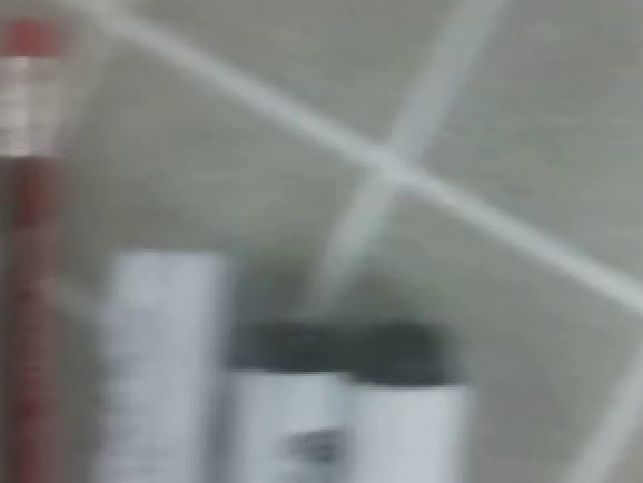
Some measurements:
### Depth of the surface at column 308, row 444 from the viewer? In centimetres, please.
18.6 centimetres.

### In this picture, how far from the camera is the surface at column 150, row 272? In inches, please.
7.4 inches.

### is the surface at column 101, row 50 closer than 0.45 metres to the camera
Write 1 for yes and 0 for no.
1

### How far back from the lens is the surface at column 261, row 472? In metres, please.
0.188 metres.

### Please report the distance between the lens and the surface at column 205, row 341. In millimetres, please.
191 millimetres.

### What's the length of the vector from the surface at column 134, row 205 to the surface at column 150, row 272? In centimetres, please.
1.6 centimetres.

